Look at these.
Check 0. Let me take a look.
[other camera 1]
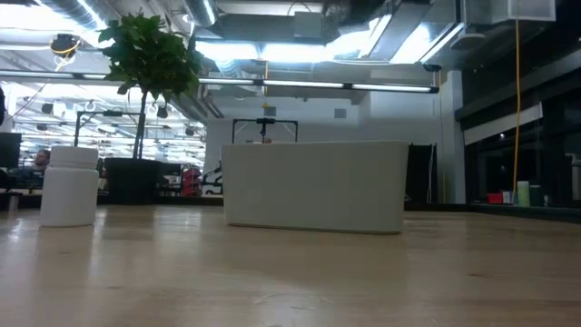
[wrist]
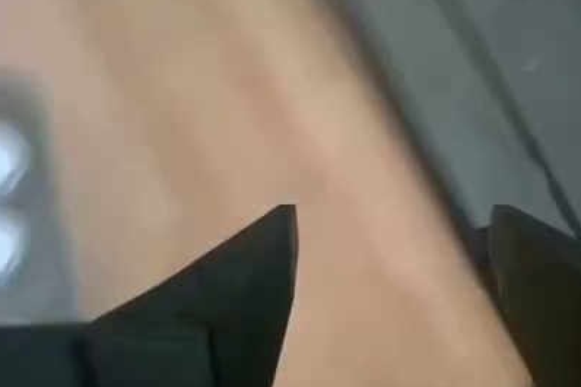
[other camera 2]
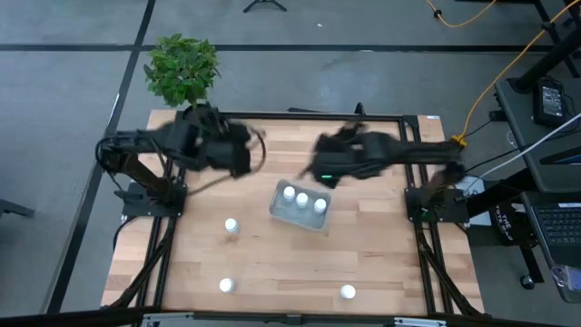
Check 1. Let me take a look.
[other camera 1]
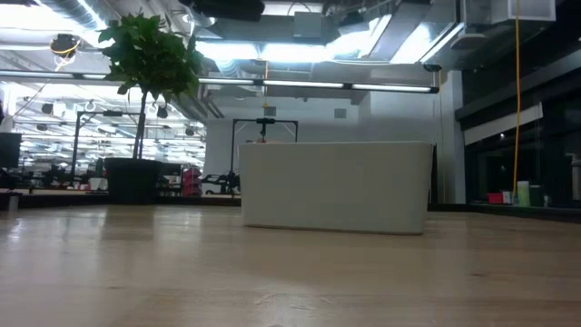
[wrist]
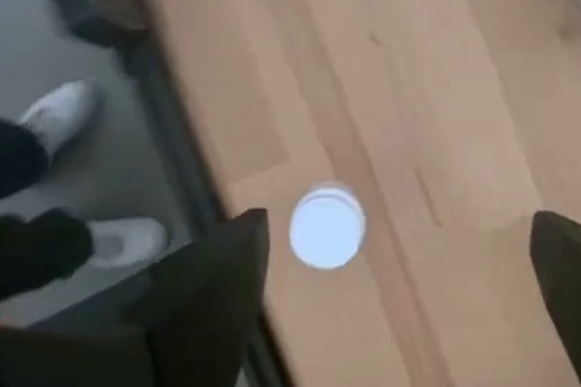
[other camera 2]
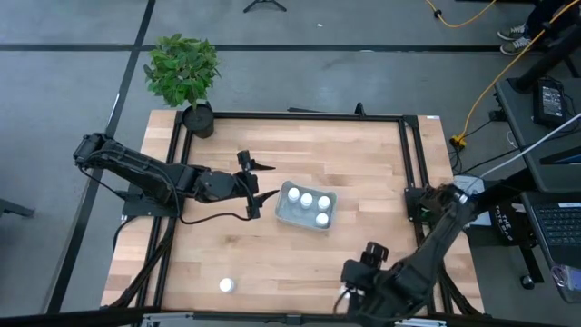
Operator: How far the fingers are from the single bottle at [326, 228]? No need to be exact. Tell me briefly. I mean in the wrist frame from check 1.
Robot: Around 13 centimeters to the single bottle at [326, 228].
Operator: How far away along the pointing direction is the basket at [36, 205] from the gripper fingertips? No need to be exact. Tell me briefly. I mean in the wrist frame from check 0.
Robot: 21 centimeters forward.
